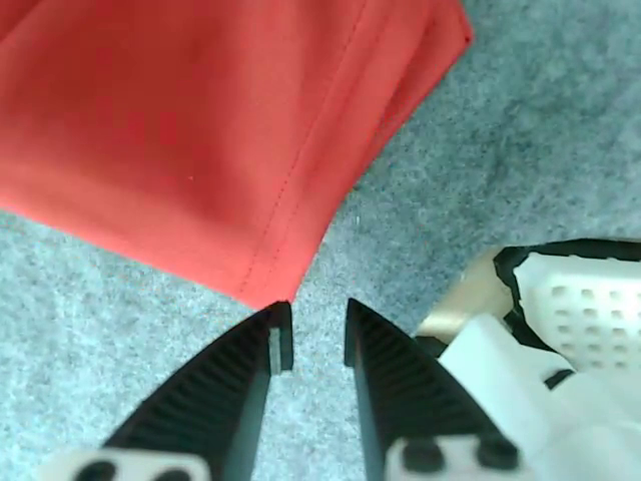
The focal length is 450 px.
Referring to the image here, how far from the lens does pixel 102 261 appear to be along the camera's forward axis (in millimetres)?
141

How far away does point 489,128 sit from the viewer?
14.4 cm

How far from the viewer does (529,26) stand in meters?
0.13

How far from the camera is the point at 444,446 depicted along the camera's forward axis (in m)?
0.08

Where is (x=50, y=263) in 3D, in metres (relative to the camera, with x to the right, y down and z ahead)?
(-0.078, 0.008, 0.138)

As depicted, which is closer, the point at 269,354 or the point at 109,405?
the point at 269,354

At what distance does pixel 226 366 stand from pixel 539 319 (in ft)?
0.33

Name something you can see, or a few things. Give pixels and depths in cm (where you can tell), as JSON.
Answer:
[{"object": "red shirt", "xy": [180, 129]}, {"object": "grey carpet", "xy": [541, 129], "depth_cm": 14.8}]

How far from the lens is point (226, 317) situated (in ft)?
0.53

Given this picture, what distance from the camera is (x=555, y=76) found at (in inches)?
5.49

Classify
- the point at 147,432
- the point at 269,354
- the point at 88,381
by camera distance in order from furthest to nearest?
the point at 88,381, the point at 269,354, the point at 147,432

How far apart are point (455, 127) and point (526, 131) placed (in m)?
0.03

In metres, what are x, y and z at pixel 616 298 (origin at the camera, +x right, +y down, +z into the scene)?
(0.092, 0.018, 0.139)

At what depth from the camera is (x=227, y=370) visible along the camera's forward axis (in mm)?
103

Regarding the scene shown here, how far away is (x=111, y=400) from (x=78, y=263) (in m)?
0.06

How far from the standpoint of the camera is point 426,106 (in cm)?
13.6

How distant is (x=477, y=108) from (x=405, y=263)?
57 mm

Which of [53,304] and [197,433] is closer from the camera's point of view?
[197,433]
